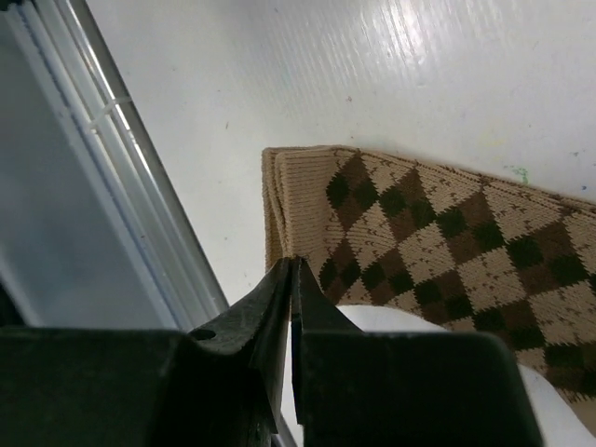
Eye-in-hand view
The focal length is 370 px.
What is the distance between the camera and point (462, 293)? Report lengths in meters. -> 0.163m
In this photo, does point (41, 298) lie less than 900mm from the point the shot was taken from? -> yes
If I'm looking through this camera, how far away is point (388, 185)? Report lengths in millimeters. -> 163mm
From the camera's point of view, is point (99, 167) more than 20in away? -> no
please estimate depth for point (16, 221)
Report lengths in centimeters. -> 47.0cm
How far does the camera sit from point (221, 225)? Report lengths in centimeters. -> 25.4cm
